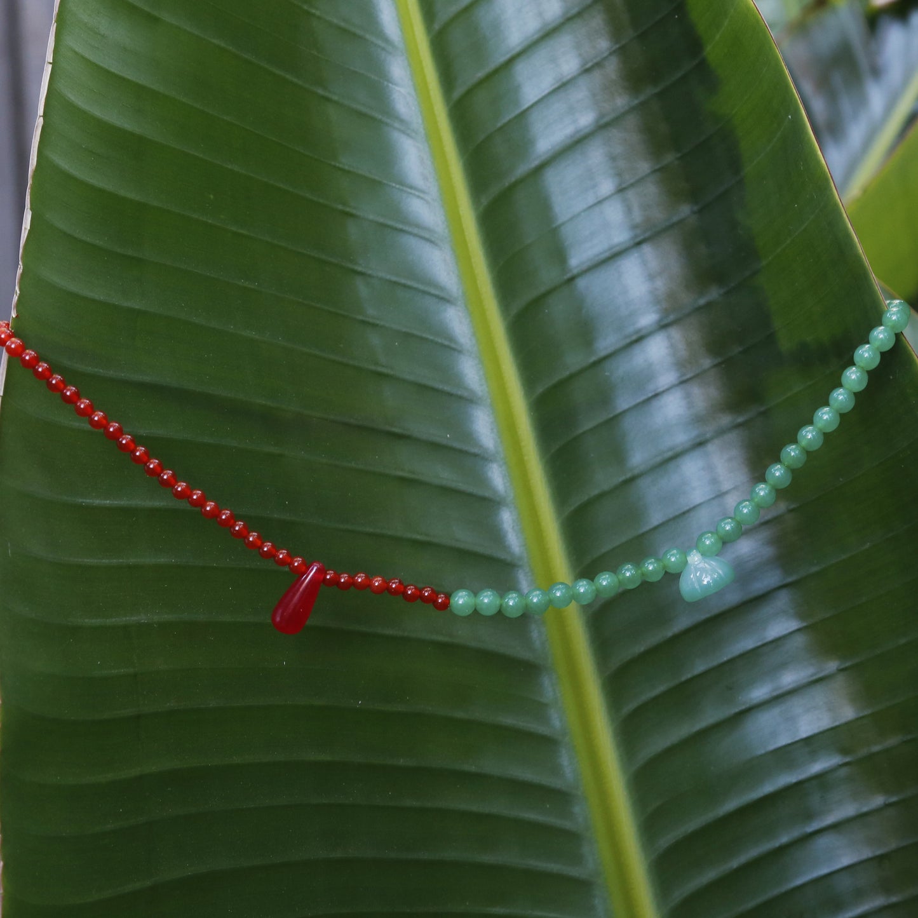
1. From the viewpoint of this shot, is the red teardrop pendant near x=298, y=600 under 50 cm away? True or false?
true
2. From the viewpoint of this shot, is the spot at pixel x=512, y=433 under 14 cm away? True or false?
false
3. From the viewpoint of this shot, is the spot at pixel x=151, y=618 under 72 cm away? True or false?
true
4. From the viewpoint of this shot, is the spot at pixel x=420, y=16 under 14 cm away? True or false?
false
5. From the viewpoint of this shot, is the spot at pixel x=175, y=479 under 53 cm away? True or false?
true
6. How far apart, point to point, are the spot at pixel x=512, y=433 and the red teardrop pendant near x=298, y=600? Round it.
7 cm
